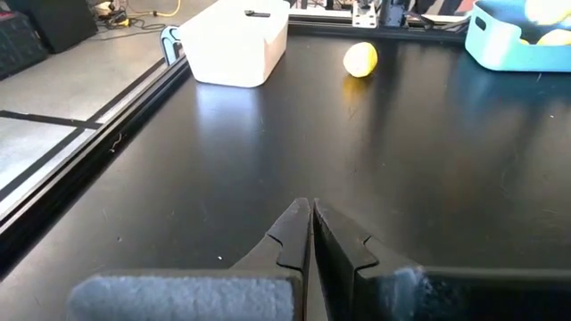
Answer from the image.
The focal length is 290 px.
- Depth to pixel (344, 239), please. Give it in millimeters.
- I'd say 72 mm.
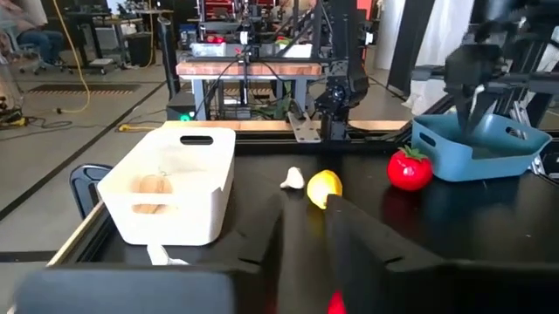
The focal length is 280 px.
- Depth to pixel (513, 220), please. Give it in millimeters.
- I'd say 406 mm.
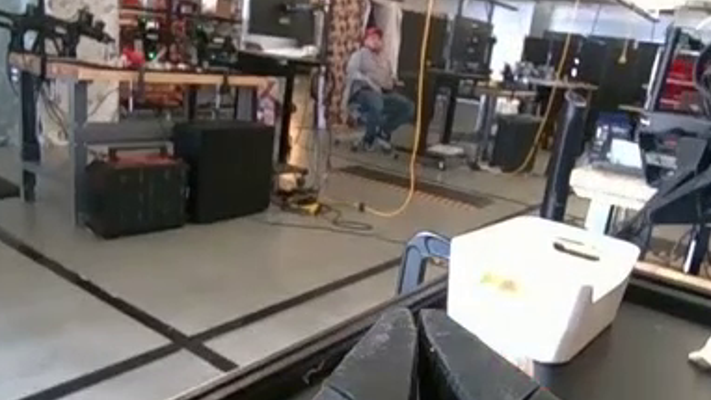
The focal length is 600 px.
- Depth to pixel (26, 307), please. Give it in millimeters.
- I'd say 2347 mm.
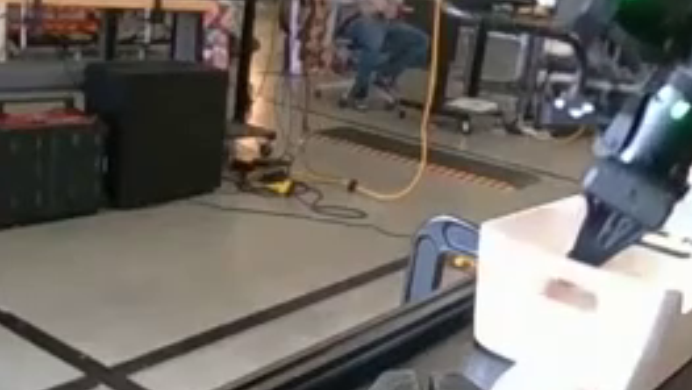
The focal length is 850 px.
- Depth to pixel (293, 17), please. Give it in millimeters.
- I'd say 5168 mm.
